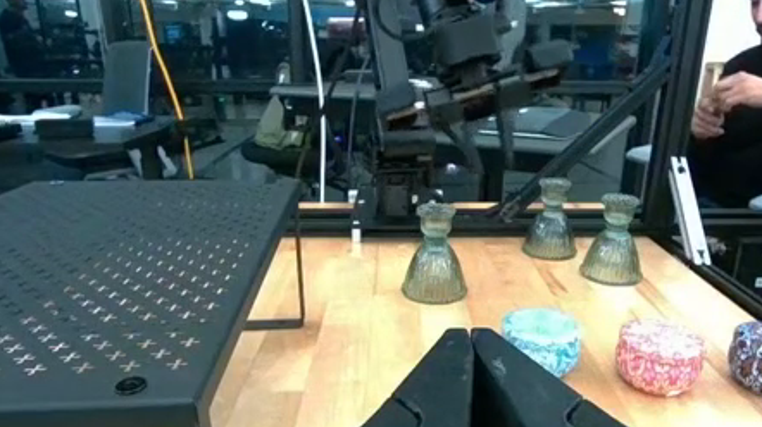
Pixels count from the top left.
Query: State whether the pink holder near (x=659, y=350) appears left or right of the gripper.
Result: Right
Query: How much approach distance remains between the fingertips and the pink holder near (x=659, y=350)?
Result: 26.8 centimetres
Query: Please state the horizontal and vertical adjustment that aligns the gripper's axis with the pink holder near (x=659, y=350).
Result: 17.1 centimetres right, 15.2 centimetres down
